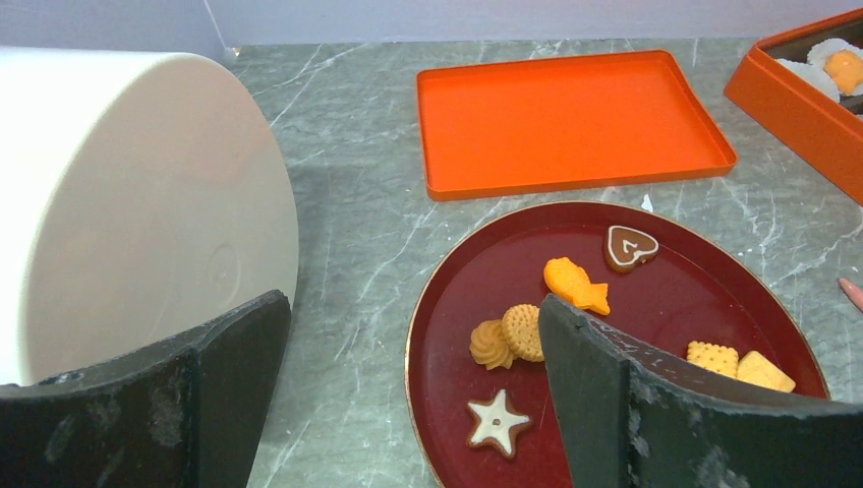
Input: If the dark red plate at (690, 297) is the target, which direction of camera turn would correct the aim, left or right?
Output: right
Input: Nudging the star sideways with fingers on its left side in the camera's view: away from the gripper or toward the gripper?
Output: away from the gripper
